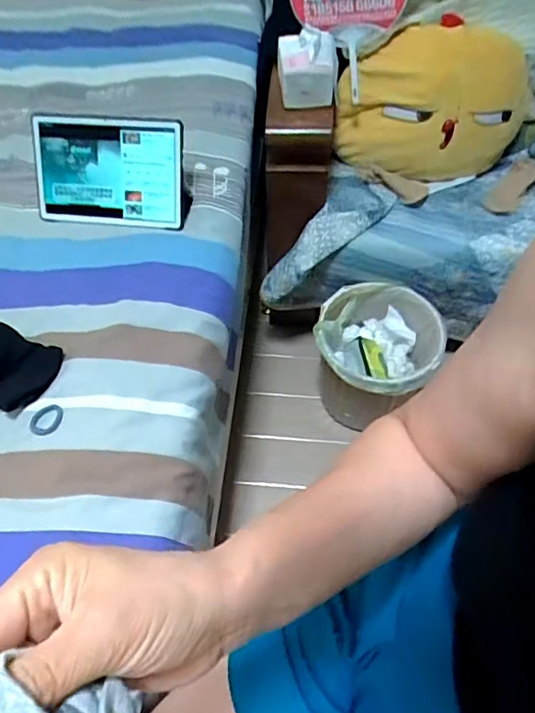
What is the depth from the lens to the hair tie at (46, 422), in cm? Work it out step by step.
Edges: (30, 421), (61, 421)
Real span across the line of sight ≈ 3.8 cm
Apparent span = 61 − 30 = 31 px
Focal length ≈ 510 px
Depth = focal length × real span ÷ apparent span = 510 × 3.8 ÷ 31 = 62.5 cm
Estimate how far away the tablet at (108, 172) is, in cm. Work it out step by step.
Edges: (36, 172), (182, 172)
Real span across the line of sight ≈ 22.8 cm
Apparent span = 182 − 36 = 146 px
Depth = focal length × real span ÷ apparent span = 510 × 22.8 ÷ 146 = 79.6 cm
